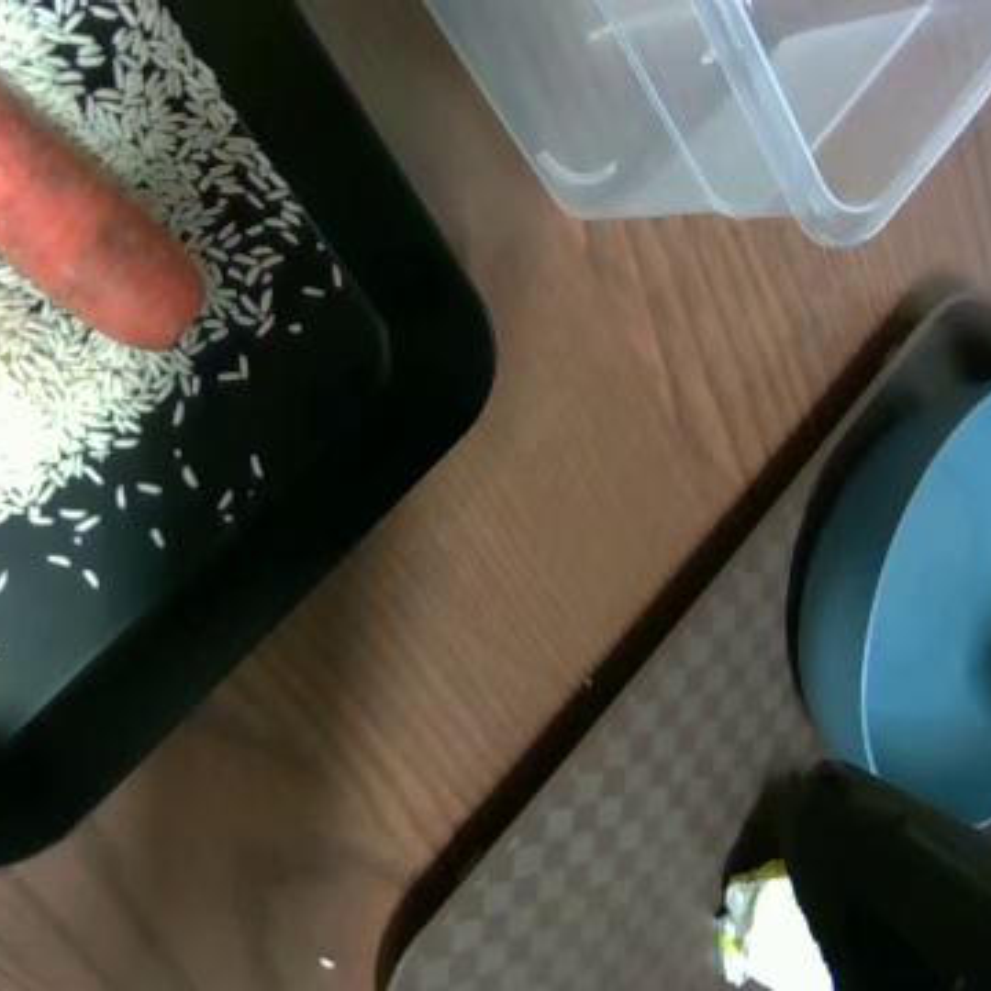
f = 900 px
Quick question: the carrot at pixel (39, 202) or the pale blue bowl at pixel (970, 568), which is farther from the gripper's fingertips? the pale blue bowl
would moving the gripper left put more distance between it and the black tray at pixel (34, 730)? no
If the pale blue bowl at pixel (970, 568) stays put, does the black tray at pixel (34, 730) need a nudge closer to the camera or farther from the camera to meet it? farther
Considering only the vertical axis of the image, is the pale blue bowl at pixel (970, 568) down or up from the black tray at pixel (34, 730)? up
